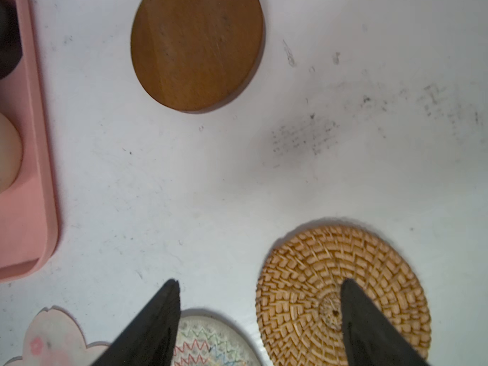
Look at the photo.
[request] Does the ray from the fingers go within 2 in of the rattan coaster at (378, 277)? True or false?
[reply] False.
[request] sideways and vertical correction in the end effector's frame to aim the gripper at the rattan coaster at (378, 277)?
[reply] Go 0.075 m to the right and 0.044 m down.
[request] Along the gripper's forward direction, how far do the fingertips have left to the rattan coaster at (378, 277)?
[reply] About 0.039 m along the axis.
